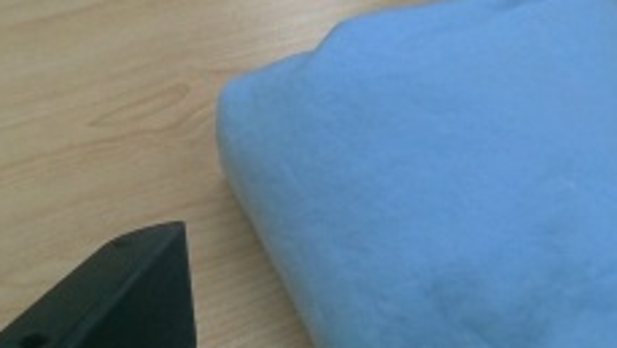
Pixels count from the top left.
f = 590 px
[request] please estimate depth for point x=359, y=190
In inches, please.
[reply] 5.4 inches
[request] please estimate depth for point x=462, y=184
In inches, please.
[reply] 5.5 inches
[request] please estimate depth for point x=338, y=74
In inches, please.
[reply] 6.1 inches
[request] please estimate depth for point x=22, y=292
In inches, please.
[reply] 6.5 inches
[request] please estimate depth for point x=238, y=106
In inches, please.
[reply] 6.4 inches
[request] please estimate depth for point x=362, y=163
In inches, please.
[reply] 5.6 inches
